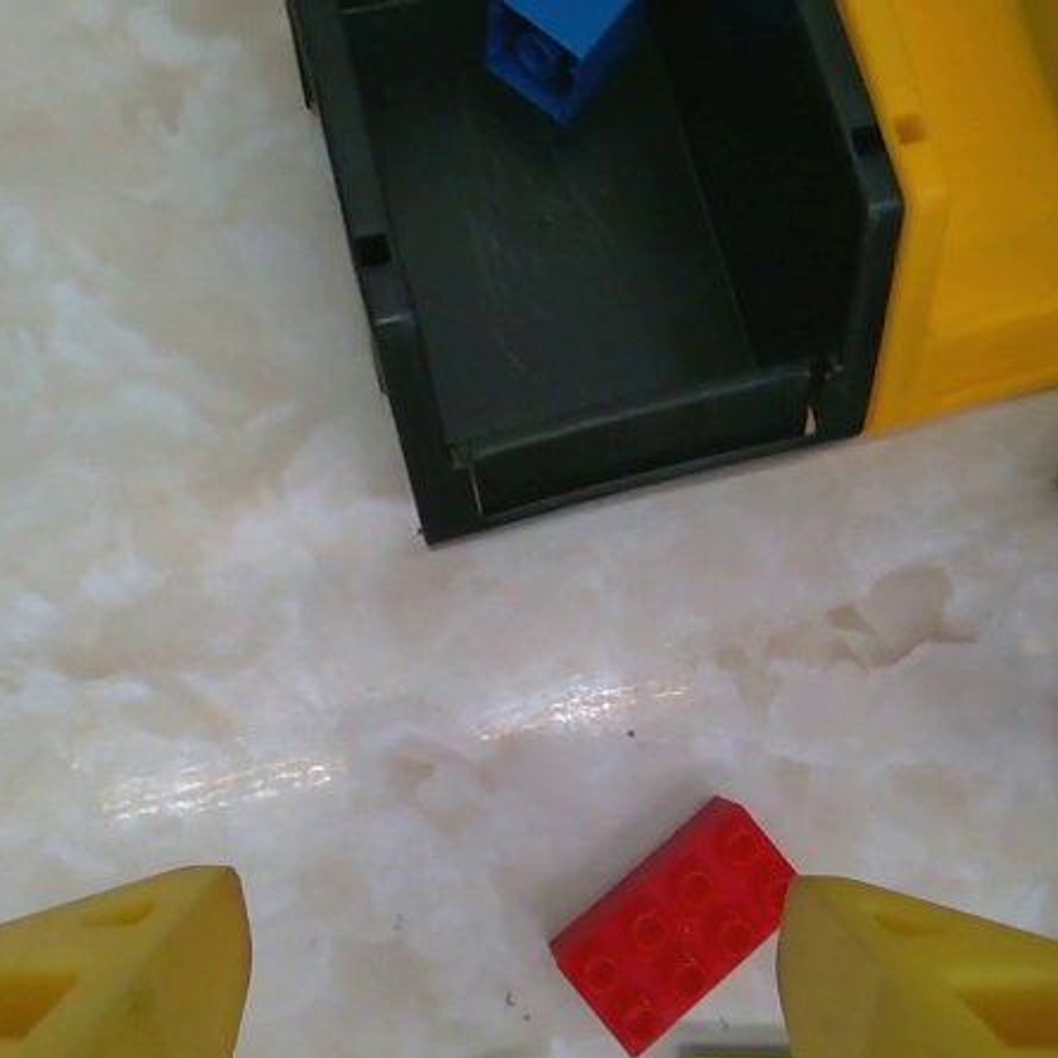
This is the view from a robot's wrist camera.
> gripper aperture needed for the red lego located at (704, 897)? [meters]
~0.034 meters
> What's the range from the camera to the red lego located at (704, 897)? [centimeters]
~24.0 centimeters
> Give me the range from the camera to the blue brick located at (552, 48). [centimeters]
~26.2 centimeters
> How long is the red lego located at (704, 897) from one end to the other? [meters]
~0.063 meters
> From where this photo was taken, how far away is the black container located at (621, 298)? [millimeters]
~277 millimeters
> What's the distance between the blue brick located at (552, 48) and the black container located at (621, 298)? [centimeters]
~7.1 centimeters
